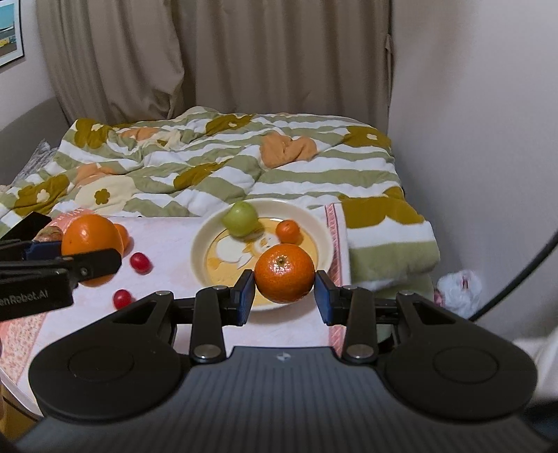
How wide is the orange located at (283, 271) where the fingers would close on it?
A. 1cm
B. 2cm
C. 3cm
C

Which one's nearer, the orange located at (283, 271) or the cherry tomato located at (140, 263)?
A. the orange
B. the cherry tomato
A

